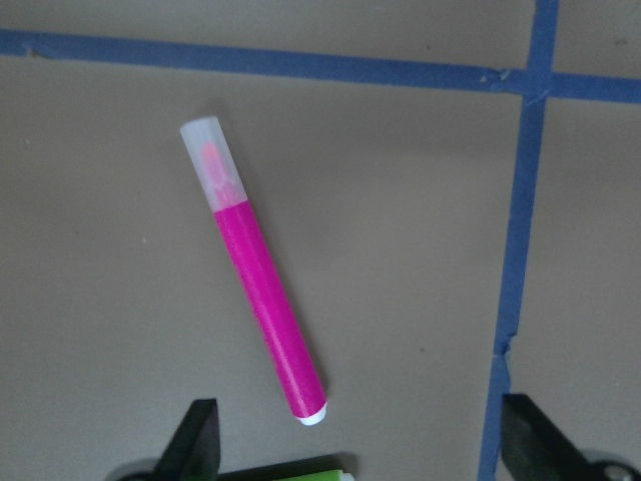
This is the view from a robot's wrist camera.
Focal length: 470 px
Work out how far the gripper fingertips are from the pink pen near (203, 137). -> 117 mm.
